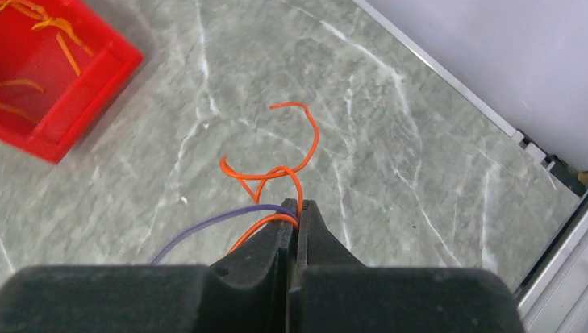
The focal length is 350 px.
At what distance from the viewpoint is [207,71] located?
0.345 metres

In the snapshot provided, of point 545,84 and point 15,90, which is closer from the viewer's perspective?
point 545,84

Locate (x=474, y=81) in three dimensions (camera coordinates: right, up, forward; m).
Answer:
(0.191, 0.091, 0.358)

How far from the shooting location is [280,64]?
1.139 ft

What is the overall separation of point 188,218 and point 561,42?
13.72 inches

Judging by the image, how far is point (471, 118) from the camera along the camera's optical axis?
33.9 cm

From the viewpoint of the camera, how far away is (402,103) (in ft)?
1.120

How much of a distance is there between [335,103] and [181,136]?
0.149 metres

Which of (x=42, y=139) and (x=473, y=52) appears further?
(x=473, y=52)

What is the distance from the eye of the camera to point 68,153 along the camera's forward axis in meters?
0.331

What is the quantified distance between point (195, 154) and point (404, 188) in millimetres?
199

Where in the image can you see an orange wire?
[317, 137]

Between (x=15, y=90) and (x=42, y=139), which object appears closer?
(x=42, y=139)

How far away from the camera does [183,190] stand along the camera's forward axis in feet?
1.068

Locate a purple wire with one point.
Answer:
[208,220]

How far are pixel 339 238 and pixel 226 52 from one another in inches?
8.33

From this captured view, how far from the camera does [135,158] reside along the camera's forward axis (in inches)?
13.01

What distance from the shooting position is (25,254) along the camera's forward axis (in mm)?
315

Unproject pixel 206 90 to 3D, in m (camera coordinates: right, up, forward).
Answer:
(-0.084, 0.073, 0.342)
